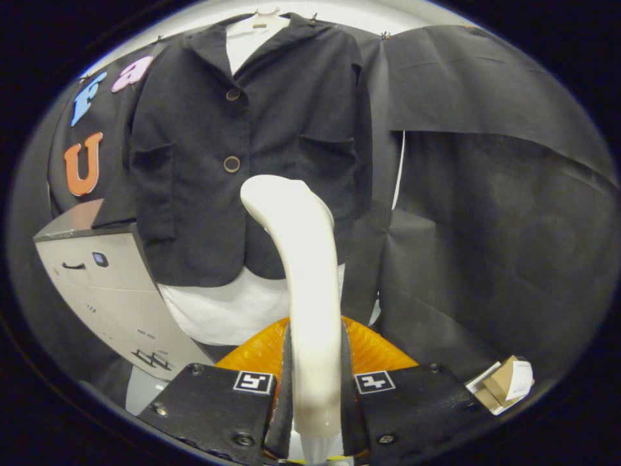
pixel column 328, row 118 observed depth: 28.1 cm
measured distance pixel column 328, row 118 to pixel column 373, row 360: 34.5 cm
front-most of pixel column 393, row 183, pixel column 332, row 175: Pixel column 332, row 175
camera range to pixel column 373, row 360: 8.2 cm
pixel column 347, row 375 to pixel column 424, row 112 straight line: 82.2 cm
distance from camera to pixel column 424, row 112: 52.9 cm
